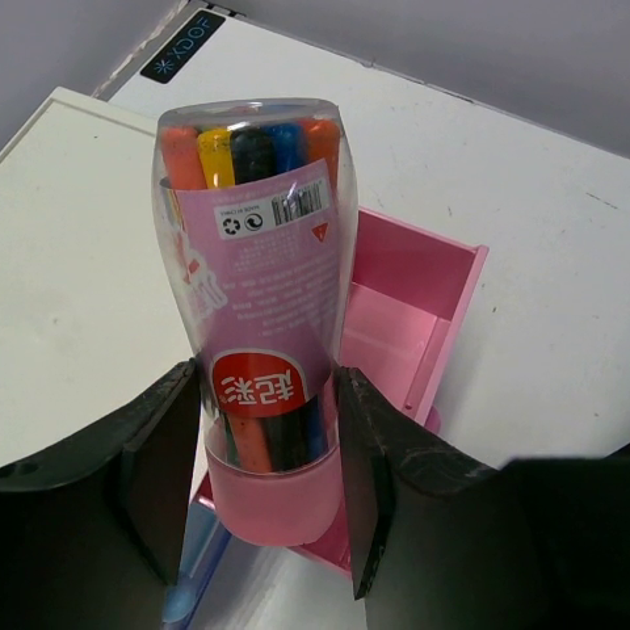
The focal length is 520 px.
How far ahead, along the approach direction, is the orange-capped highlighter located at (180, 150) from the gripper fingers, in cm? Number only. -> 1.5
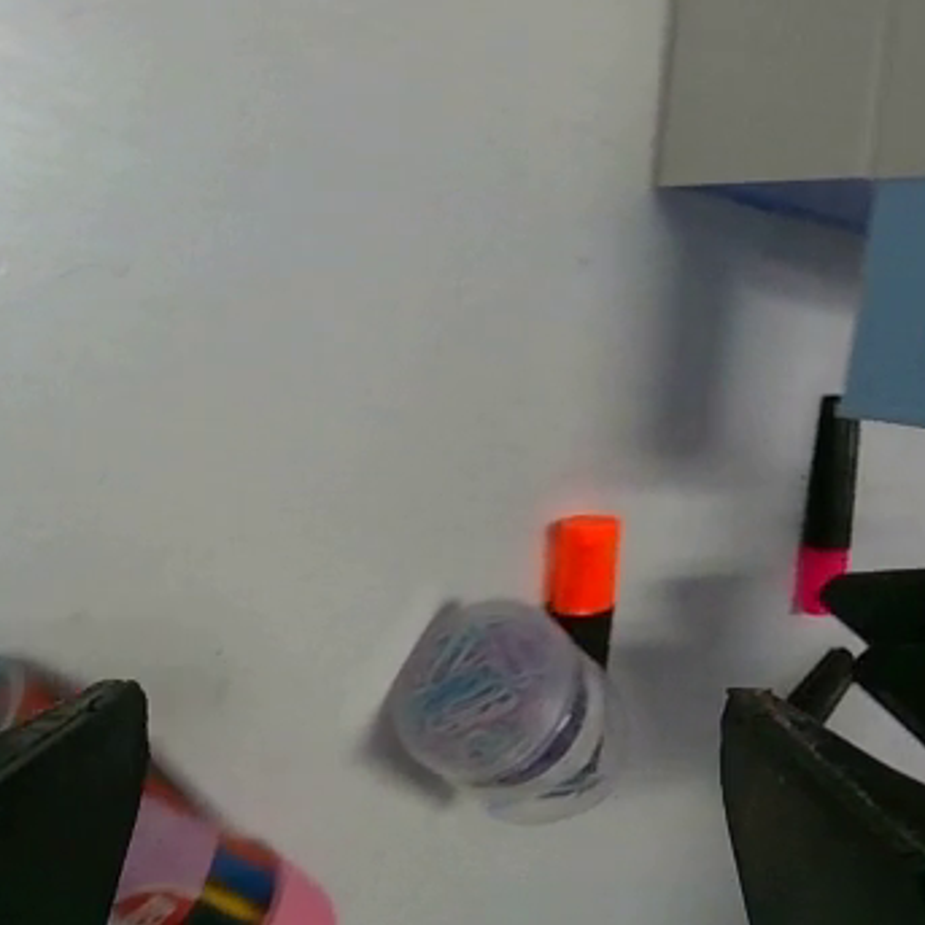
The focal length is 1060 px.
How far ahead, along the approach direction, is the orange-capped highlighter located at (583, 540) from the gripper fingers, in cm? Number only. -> 16.8
